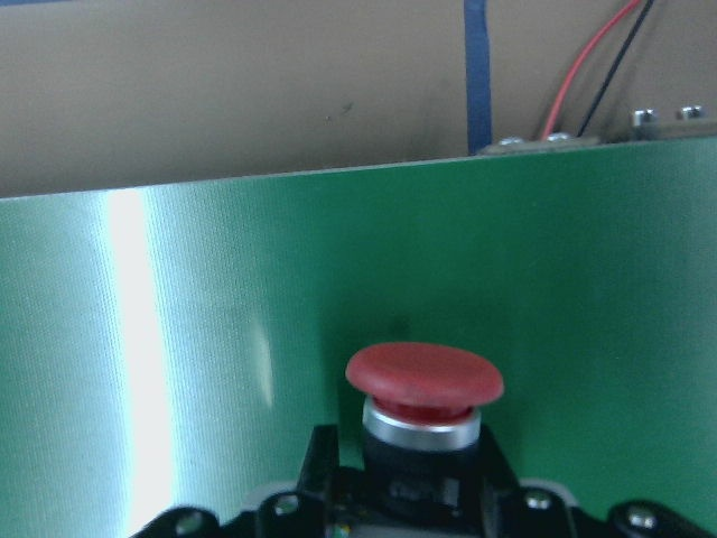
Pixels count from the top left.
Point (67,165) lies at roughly 23 cm from the camera.
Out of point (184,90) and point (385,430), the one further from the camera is point (184,90).
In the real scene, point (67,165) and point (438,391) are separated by 19 cm, point to point.
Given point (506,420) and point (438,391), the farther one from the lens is point (506,420).
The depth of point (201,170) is 23 cm.
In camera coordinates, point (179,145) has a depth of 23 cm.
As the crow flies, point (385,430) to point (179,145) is 16 cm.
